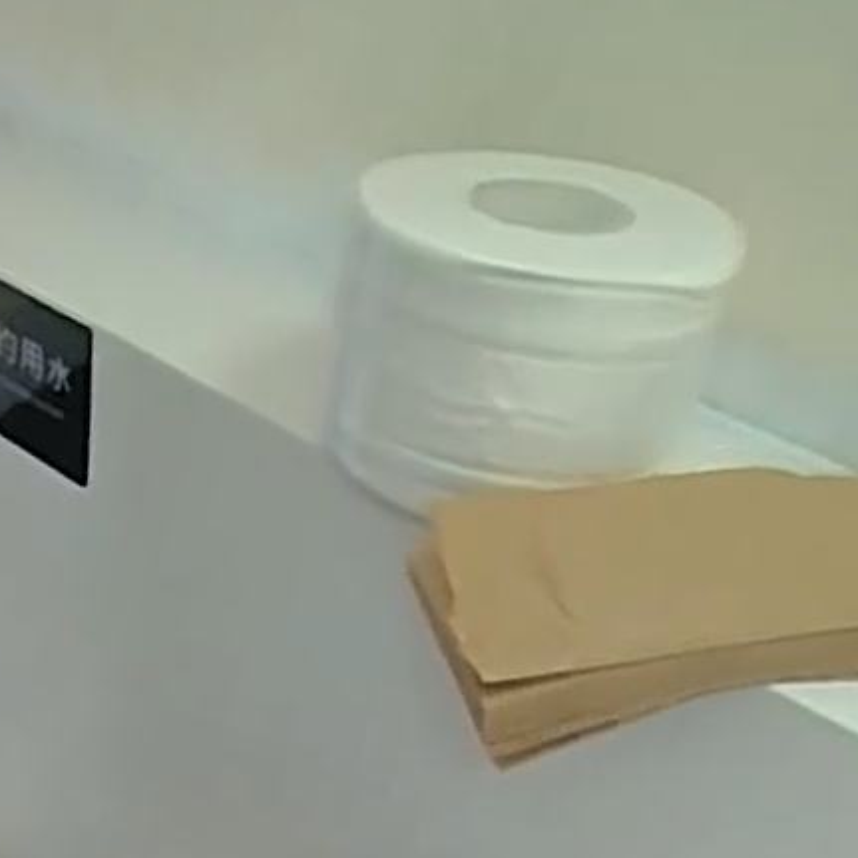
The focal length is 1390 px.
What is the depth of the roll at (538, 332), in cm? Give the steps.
Edge pixels: (343, 270), (741, 270)
Physical size ≈ 14.3 cm
Apparent size = 741 − 343 = 398 px
Depth = focal length × physical size / apparent size = 1390 × 14.3 / 398 = 49.9 cm
